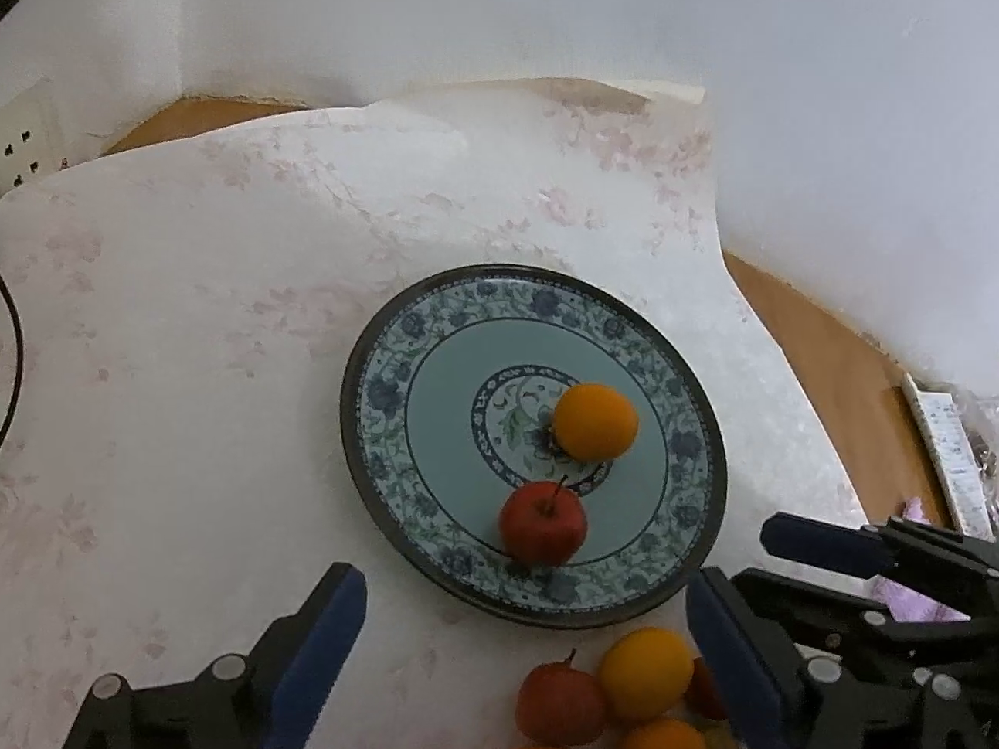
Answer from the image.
<question>For a two-finger grasp, how wide is the orange? No need to be exact. Don't use digits.</question>
<answer>thirty-seven millimetres</answer>
<question>Tell me how wide the red apple is. No need to be exact. Don't use digits.</question>
<answer>thirty-one millimetres</answer>
<question>Work out how far the red apple is from the camera's viewpoint. No need to be exact. Don't use digits.</question>
<answer>one hundred sixty-one millimetres</answer>
<question>Which one is deeper in the image, the round plate or the wooden table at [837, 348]?</question>
<answer>the wooden table</answer>
<question>What depth does the camera see the white cloth at? No need to be exact. Don't use digits.</question>
<answer>one hundred sixty-nine millimetres</answer>
